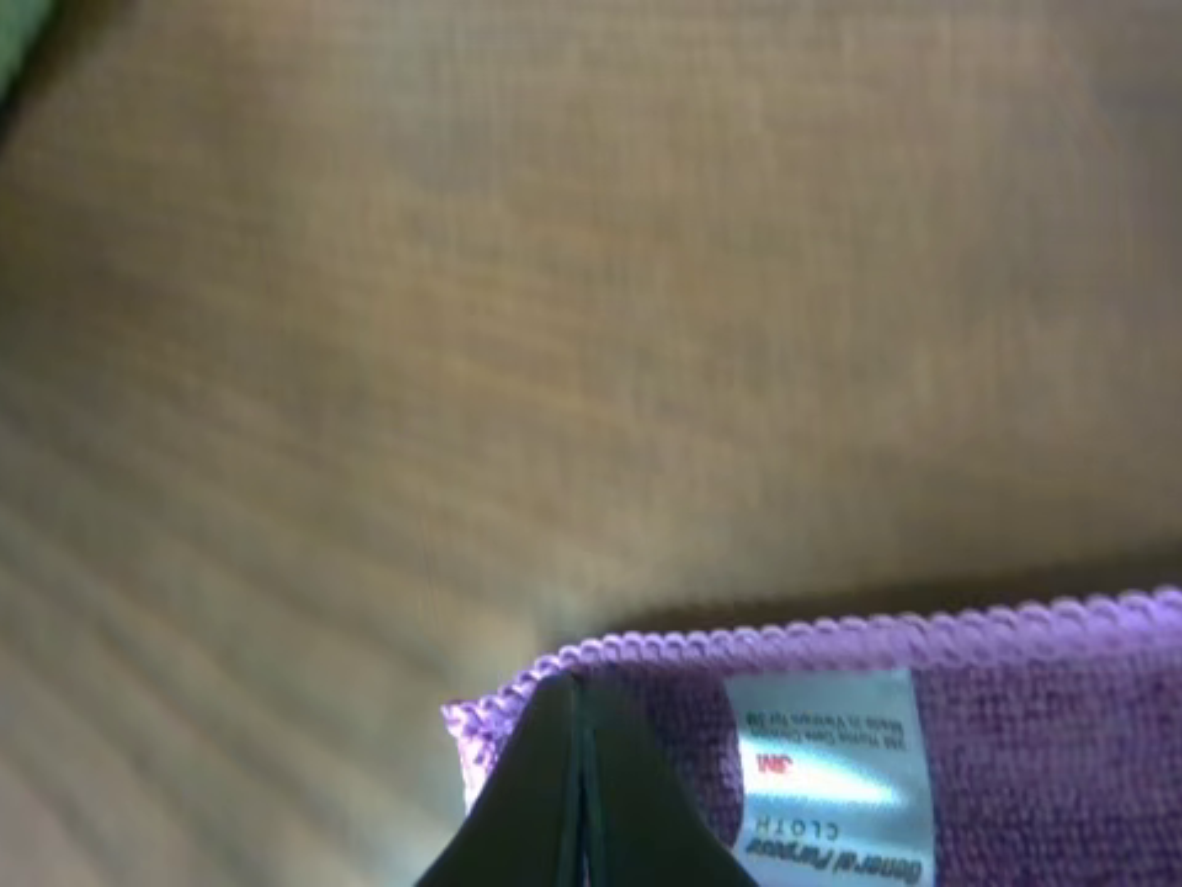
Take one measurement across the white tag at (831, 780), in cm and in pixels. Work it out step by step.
True span ≈ 2.0 cm
Opposite edges: (745, 783), (927, 777)
Apparent span = √((927 − 745)² + (783 − 777)²) = 182 px
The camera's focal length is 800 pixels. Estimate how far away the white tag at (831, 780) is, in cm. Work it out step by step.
Depth = focal length × true span / apparent span = 800 × 2.0 / 182 = 8.8 cm
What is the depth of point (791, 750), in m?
0.09
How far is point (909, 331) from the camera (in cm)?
10.1
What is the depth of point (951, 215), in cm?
10.3
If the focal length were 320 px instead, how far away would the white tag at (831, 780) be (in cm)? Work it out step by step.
Depth = focal length × true span / apparent span = 320 × 2.0 / 182 = 3.5 cm
